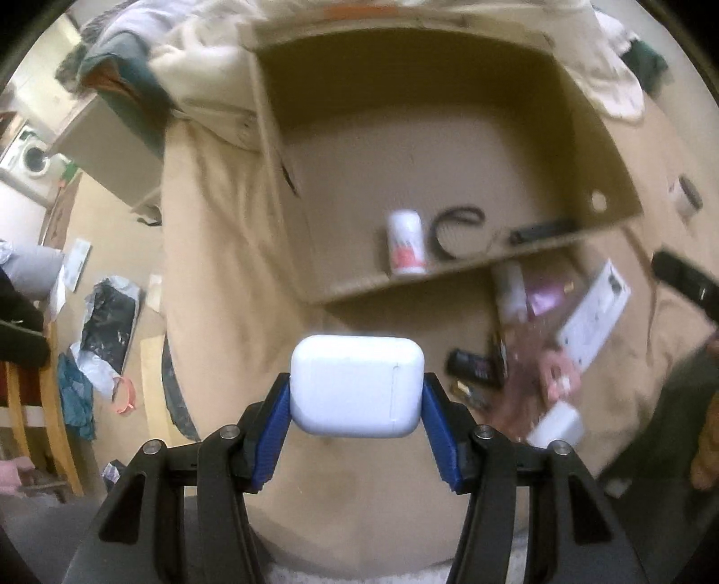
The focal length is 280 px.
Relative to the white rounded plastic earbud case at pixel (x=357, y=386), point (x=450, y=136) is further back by 12.9 cm.
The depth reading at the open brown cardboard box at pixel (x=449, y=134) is 22.9 cm.
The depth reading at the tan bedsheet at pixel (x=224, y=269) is 23.0 cm.
